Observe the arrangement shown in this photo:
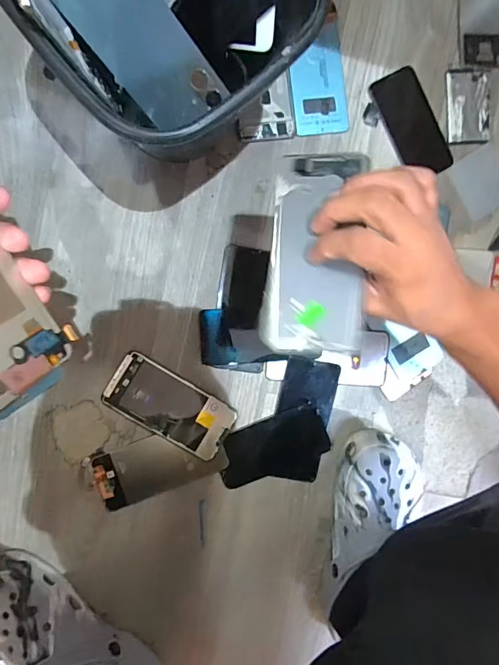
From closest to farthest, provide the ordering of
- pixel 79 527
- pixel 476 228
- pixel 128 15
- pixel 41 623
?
pixel 128 15, pixel 41 623, pixel 79 527, pixel 476 228

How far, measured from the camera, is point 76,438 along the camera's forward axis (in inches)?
20.06

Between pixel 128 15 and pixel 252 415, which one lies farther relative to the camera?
pixel 252 415

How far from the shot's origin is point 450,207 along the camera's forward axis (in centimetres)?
57.2

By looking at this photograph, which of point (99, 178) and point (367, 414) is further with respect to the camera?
point (367, 414)

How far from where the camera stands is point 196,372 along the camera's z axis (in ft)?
1.739

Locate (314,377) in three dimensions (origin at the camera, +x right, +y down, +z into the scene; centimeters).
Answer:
(8.4, 5.8, 54.4)

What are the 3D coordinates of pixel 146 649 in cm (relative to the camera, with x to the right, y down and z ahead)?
(-12.7, 38.9, 52.1)

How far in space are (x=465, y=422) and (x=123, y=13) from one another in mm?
612

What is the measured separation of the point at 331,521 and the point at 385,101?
551 mm

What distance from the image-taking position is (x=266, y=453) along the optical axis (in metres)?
0.536

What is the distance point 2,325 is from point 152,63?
0.283 metres

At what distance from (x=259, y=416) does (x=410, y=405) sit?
20.5cm

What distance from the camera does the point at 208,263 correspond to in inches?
20.85

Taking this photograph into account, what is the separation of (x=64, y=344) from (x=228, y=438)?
0.941 feet

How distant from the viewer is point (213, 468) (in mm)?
529

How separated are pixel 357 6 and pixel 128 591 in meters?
0.794

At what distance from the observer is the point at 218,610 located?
560 mm

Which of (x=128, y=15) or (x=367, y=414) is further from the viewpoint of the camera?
(x=367, y=414)

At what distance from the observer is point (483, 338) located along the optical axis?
32.0cm

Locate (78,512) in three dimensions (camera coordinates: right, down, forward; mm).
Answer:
(-206, 217, 513)

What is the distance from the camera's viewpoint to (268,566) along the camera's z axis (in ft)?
1.847

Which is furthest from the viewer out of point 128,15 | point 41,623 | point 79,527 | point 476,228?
point 476,228
